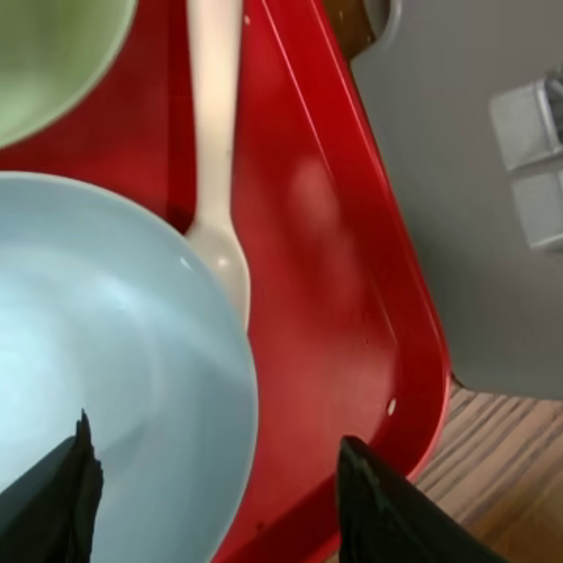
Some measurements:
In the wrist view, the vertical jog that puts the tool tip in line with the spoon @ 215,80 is 2 inches up.
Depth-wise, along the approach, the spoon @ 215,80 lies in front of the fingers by 5 inches.
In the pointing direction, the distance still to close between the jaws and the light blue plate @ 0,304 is 3 inches.
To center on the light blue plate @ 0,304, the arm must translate left.
